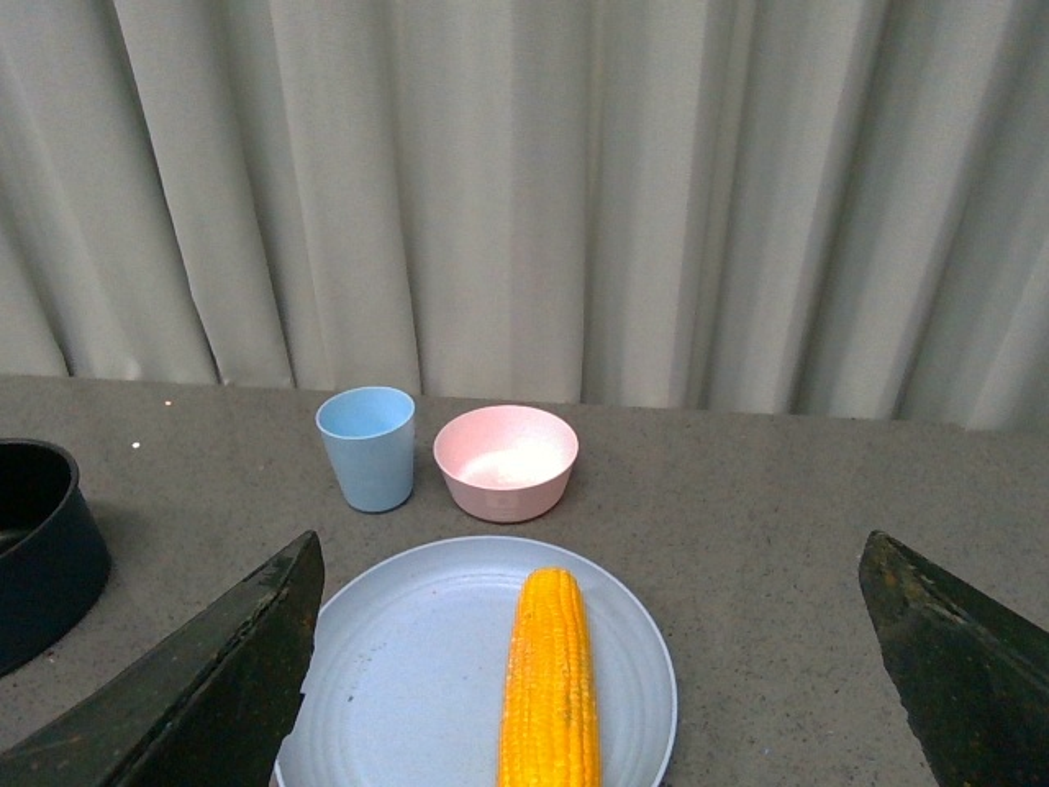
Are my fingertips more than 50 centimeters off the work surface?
No
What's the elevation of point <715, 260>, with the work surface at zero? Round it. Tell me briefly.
Relative to the work surface, the height of point <715, 260> is 15 centimeters.
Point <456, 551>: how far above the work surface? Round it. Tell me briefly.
Relative to the work surface, the height of point <456, 551> is 3 centimeters.
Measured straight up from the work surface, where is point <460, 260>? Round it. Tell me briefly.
Measured up from the work surface, point <460, 260> is at 15 centimeters.
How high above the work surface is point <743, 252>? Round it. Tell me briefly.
Relative to the work surface, the height of point <743, 252> is 16 centimeters.
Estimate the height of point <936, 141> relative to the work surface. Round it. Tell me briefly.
Relative to the work surface, the height of point <936, 141> is 26 centimeters.
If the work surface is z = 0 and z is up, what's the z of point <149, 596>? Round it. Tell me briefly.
Measured up from the work surface, point <149, 596> is at 0 centimeters.
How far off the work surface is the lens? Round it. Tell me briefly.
The camera is 35 centimeters above the work surface.
